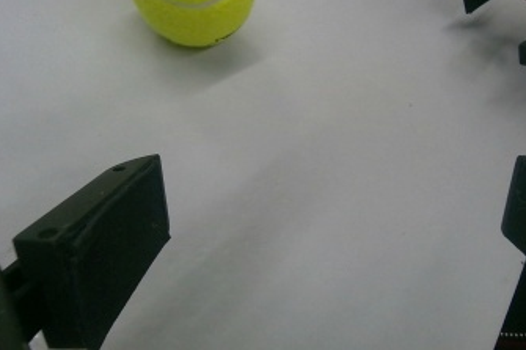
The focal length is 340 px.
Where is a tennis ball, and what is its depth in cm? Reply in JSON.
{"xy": [193, 5], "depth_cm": 16.2}
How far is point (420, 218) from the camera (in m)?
0.20
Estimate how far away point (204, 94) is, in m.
0.19
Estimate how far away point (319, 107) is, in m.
0.21
